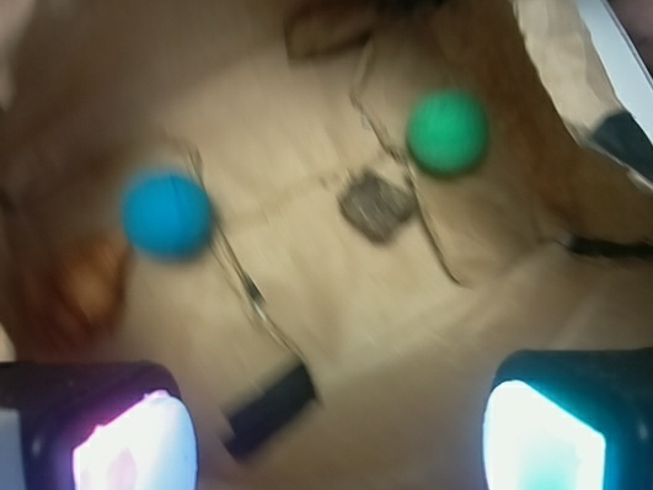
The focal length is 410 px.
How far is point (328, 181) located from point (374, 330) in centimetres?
8.4

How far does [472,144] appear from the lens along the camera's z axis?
0.210 m

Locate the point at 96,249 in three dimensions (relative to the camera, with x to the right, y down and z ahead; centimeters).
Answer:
(-11.3, 0.2, 19.6)

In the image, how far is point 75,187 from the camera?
0.210 metres

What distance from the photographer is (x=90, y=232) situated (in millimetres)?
209

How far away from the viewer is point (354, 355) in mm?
214

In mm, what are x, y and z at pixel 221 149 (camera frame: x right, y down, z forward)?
(-57, -52, 219)

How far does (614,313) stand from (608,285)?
0.050ft

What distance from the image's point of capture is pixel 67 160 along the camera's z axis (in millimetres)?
206

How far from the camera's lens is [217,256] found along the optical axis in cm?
21.4

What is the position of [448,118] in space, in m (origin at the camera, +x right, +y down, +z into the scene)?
(0.063, -0.065, 0.209)

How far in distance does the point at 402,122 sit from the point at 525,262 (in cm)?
10.1

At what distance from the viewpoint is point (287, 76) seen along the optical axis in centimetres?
22.3

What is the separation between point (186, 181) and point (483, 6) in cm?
16.8

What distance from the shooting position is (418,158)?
216 millimetres

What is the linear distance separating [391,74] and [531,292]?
5.47 inches

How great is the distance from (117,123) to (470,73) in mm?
192

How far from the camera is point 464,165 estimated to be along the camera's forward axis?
0.213 m
